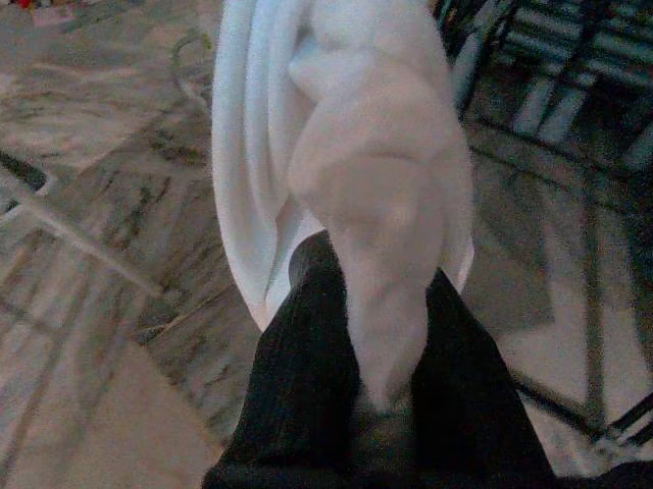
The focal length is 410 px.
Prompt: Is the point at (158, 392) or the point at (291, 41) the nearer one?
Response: I'd say the point at (291, 41).

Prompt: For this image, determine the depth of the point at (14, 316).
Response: 783 mm or so.

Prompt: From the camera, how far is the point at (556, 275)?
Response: I'd estimate 907 mm.

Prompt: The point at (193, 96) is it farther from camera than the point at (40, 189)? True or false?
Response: True.

